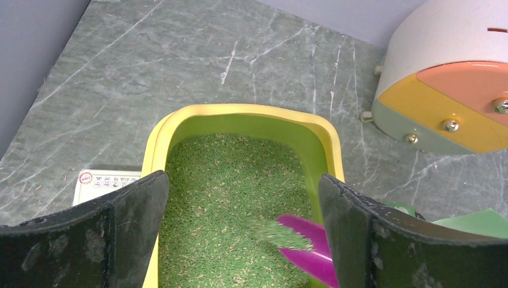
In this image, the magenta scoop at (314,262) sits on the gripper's right.
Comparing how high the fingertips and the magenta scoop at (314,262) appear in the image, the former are higher.
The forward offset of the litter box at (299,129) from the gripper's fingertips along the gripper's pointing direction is 18.0 centimetres.
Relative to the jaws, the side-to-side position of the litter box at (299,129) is 7.2 centimetres right.
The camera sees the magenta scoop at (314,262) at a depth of 28.5 centimetres.
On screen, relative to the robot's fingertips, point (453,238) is lower.
